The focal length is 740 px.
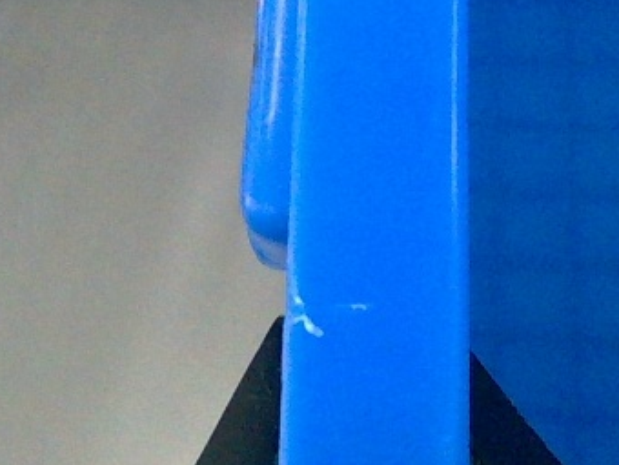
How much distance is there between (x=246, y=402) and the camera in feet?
0.265

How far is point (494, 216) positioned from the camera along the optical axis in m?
0.221

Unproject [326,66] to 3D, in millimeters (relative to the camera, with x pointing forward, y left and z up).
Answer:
(68, -2, 15)

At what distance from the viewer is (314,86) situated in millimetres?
67

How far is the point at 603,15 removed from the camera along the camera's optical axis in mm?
225

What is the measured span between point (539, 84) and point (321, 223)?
0.589 ft

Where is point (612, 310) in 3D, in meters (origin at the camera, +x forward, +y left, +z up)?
(0.213, -0.086, -0.022)

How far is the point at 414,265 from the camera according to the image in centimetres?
6.5

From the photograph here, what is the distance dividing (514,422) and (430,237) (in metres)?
0.025

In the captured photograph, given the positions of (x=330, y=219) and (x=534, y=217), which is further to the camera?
(x=534, y=217)

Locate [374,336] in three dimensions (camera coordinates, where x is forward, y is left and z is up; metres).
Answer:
(0.065, -0.006, -0.009)

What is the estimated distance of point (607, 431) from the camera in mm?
207

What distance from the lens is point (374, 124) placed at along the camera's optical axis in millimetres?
67

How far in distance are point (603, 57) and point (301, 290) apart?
0.630 feet

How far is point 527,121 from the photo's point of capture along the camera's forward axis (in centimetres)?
22.4

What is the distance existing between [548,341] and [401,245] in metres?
0.163

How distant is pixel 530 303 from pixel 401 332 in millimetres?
163

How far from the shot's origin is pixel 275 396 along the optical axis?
0.082m
